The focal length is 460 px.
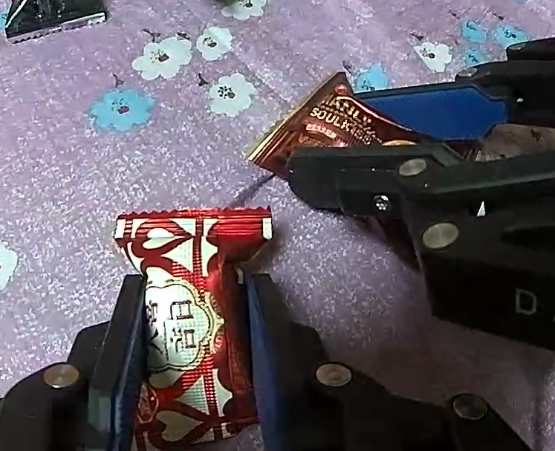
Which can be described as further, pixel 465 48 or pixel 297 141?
pixel 465 48

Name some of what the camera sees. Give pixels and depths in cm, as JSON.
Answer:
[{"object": "red-and-white heart-pattern candy packet", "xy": [192, 323], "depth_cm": 10.6}]

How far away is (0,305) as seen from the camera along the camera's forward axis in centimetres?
11.8

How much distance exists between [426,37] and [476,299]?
0.168 m

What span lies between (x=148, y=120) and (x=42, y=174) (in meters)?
0.043

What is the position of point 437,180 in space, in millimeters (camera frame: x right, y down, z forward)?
(35, -9, 94)

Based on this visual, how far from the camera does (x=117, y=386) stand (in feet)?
0.256

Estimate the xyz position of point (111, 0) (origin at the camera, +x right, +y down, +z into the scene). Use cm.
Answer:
(-7.6, -10.6, 18.7)

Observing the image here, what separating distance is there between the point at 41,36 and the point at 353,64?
0.453 feet

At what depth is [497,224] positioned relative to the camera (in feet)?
0.245

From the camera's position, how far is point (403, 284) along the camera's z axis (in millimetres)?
142

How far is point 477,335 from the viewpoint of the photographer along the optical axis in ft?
0.448

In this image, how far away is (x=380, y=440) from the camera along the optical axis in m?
0.068

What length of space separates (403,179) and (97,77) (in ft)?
0.416

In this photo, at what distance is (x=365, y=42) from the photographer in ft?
0.625

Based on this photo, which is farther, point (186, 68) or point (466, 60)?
point (466, 60)

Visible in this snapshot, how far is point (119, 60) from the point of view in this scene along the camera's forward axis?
16.9 centimetres

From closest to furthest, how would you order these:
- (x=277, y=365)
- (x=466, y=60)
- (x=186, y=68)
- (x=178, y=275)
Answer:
(x=277, y=365) → (x=178, y=275) → (x=186, y=68) → (x=466, y=60)
